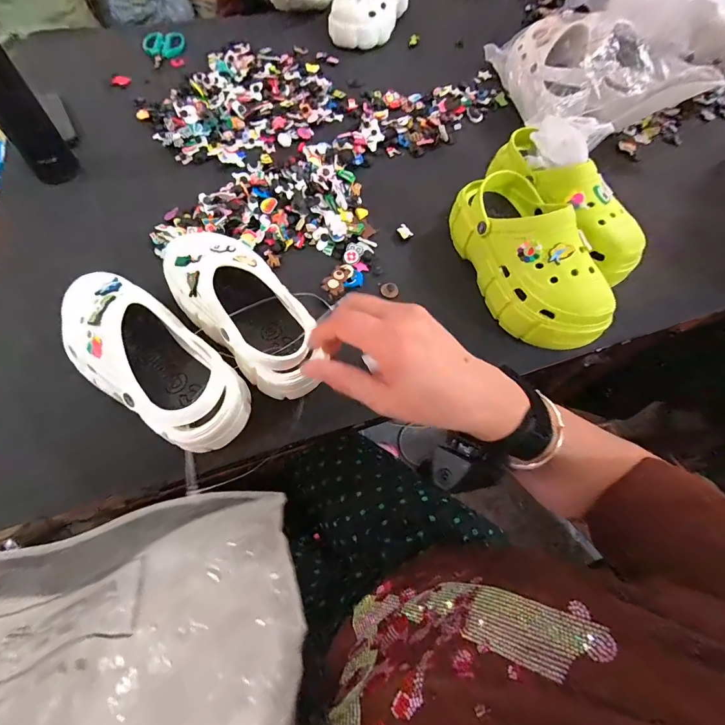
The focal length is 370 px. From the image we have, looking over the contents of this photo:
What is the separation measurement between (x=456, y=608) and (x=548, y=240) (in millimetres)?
384

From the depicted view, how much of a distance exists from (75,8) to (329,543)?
7.388 ft

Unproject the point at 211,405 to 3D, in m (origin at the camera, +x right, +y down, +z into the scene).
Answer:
(-0.150, 0.042, 0.360)

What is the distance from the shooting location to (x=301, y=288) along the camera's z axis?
0.503 m

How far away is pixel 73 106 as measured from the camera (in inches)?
25.11

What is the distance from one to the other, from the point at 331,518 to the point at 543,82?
0.796m

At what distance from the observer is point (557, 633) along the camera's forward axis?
0.736 feet

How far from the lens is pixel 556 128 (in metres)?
0.455

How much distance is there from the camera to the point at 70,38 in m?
0.708

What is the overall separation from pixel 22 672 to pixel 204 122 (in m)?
0.727

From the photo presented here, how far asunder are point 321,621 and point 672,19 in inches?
43.08

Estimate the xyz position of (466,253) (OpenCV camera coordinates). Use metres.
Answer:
(0.145, -0.153, 0.519)

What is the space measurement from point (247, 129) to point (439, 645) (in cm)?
74.8

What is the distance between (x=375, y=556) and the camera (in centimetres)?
49.9

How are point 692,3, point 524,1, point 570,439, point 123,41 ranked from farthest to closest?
point 524,1, point 123,41, point 692,3, point 570,439

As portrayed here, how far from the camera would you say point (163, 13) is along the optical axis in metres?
1.671

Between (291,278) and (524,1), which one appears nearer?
(291,278)

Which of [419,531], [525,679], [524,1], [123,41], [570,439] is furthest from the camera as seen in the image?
[524,1]

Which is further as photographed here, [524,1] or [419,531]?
[524,1]

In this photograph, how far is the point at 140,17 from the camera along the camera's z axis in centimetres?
163.4

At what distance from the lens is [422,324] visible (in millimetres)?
240

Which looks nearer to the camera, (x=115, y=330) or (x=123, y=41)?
(x=115, y=330)

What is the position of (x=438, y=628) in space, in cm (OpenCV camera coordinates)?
(5.4, 19.0, 27.2)
